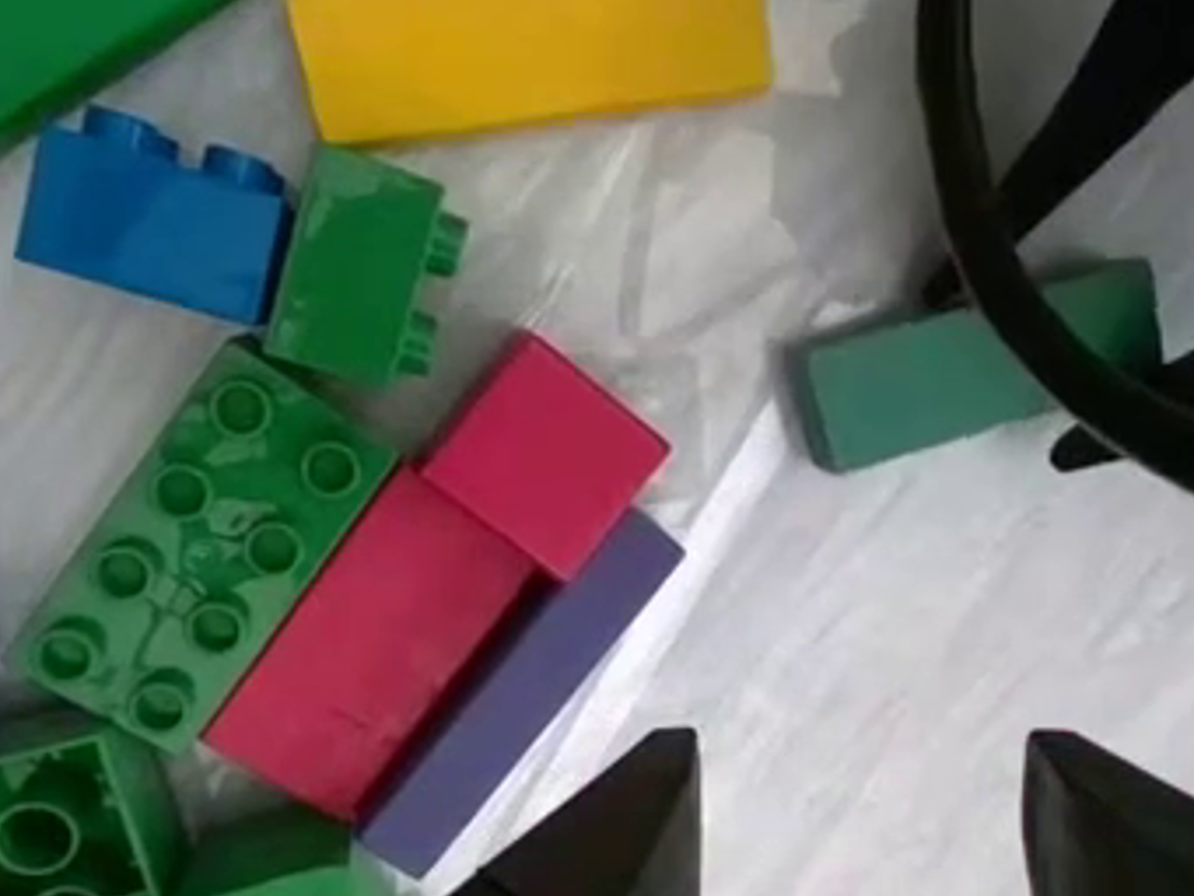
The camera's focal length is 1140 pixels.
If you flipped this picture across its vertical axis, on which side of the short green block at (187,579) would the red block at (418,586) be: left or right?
left

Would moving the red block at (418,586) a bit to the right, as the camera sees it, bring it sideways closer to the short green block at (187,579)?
no

